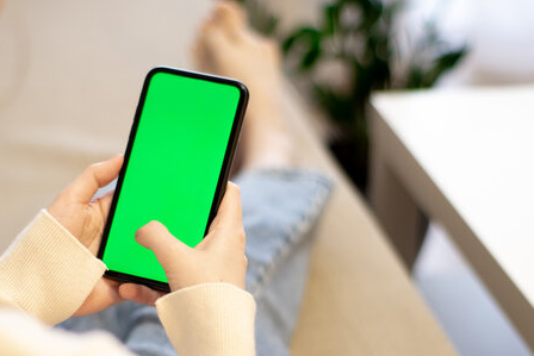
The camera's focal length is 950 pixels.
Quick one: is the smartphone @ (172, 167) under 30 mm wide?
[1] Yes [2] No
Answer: [2] No
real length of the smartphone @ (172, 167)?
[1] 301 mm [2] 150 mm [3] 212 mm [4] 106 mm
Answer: [2] 150 mm
